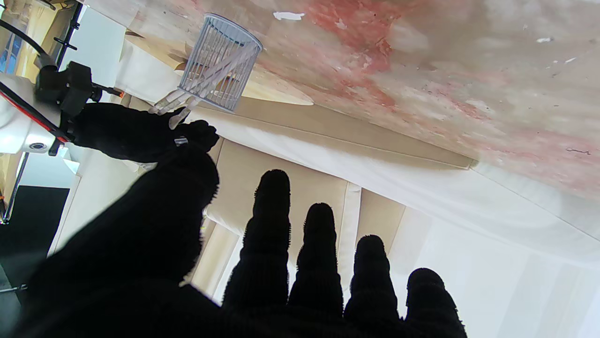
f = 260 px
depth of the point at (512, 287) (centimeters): 41.2
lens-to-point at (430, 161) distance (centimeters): 49.7
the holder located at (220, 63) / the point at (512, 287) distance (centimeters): 57.1
